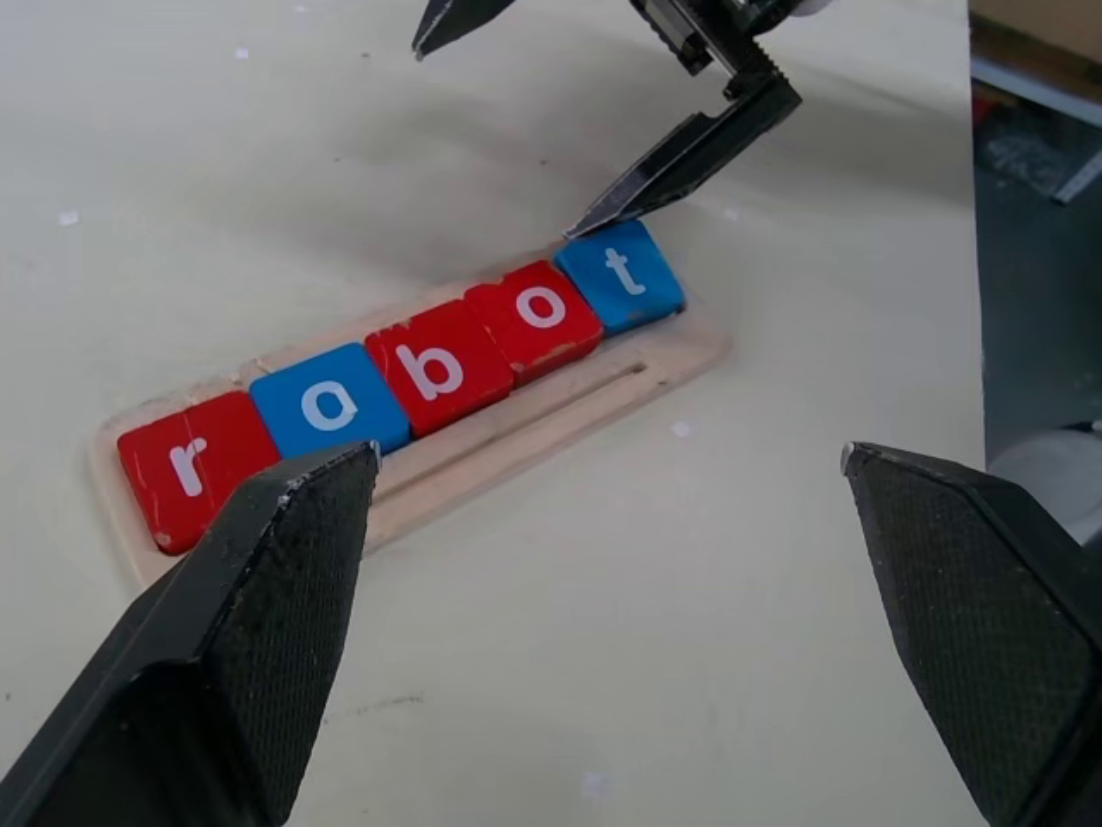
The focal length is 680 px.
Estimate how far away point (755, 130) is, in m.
0.20
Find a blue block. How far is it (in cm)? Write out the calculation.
Pixel: (617, 267)
Edges: (594, 234), (647, 321)
Span in the image = √((647 − 594)² + (321 − 234)²) = 102 px
Actual span ≈ 3.3 cm
Depth = focal length × actual span / span in the image = 680 × 3.3 / 102 = 22.0 cm
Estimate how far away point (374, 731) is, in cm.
14.2
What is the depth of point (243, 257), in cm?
19.5
